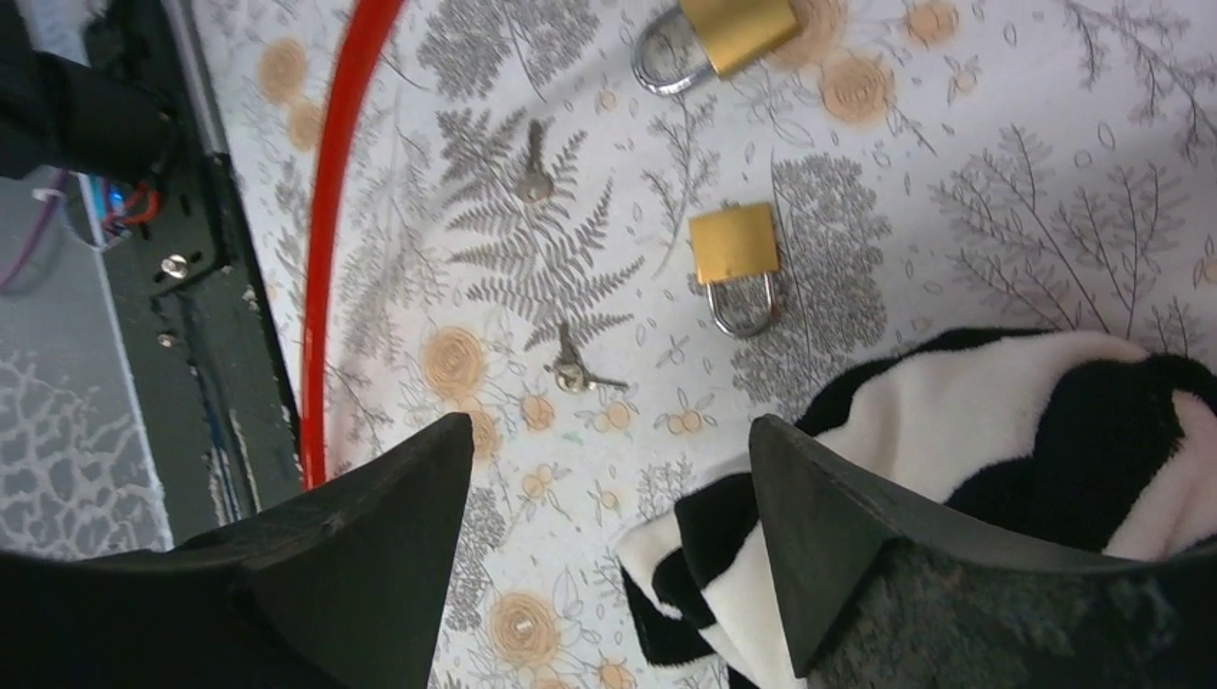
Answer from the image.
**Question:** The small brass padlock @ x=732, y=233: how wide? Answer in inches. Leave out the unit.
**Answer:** 1.4

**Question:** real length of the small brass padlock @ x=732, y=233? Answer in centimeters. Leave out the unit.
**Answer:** 5.8

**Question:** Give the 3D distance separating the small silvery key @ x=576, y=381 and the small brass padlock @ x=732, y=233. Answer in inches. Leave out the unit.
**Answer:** 4.2

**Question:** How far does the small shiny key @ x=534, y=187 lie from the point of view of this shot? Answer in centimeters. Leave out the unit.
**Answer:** 32.2

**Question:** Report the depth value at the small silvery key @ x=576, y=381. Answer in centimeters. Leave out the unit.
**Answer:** 31.4

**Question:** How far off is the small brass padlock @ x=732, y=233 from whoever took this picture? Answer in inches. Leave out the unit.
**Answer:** 10.9

